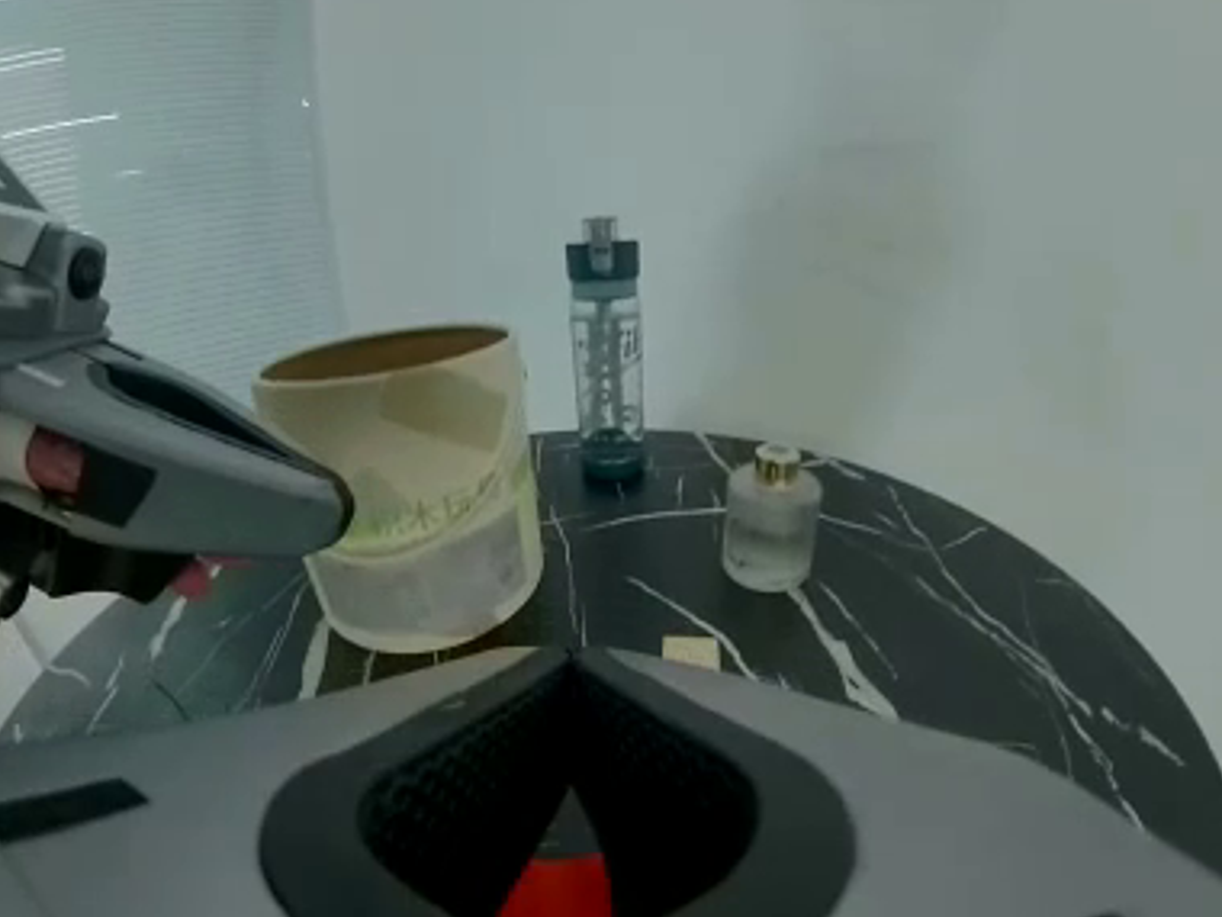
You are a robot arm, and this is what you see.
the bottle near x=773, y=503 width, estimated (millimeters) ... 64
front-most of the cream bucket, the bottle near x=773, y=503 ... cream bucket
